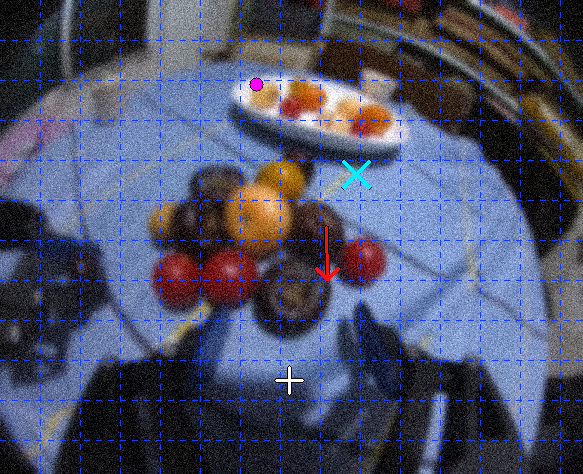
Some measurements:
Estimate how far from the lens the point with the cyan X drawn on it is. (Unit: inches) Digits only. 8.8
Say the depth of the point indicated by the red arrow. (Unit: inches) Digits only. 4.8
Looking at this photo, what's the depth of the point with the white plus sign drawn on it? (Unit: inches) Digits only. 4.2
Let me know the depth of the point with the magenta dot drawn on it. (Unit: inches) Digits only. 11.4
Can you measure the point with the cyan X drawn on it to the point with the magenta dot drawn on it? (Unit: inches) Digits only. 9.3
